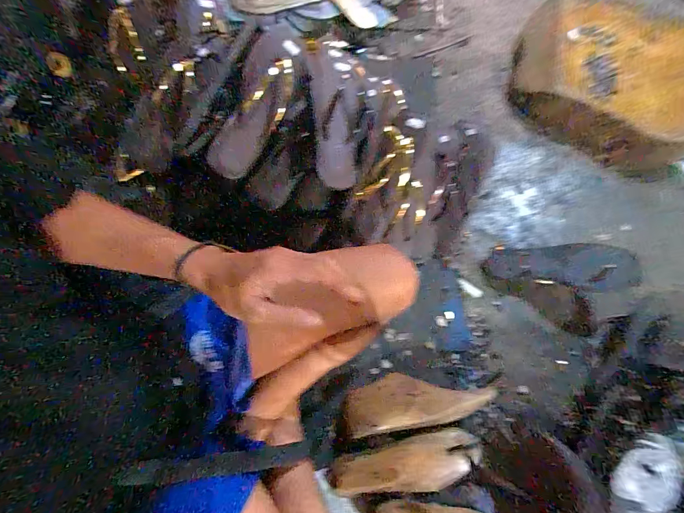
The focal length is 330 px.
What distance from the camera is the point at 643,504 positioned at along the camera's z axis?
44.5 centimetres

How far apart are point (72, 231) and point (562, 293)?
0.776 metres

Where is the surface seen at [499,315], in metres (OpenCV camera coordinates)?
(0.308, 0.115, 0.653)

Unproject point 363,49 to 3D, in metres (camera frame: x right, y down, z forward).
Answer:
(0.059, -0.563, 0.910)

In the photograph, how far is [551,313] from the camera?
2.115ft

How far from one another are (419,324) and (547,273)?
0.912 ft

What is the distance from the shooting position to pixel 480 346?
2.064 feet

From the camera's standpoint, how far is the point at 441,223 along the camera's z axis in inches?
26.47

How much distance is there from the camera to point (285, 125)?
1.821 feet

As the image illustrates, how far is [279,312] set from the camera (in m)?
0.310

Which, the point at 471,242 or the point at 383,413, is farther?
the point at 471,242

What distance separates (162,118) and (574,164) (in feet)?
2.810

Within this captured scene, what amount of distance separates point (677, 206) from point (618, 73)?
33.7cm

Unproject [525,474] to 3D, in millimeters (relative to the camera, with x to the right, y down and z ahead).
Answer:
(283, 336, 516)

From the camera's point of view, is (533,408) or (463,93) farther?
(463,93)

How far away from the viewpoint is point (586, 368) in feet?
1.952

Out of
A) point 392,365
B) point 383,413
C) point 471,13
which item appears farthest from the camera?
point 471,13

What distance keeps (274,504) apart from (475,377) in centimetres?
38.6

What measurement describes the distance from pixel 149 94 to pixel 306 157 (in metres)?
0.281

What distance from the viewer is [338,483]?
47.6 centimetres

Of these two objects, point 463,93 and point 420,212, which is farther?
point 463,93

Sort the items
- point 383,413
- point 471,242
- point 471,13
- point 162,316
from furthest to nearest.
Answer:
1. point 471,13
2. point 471,242
3. point 383,413
4. point 162,316

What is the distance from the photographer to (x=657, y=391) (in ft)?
1.798
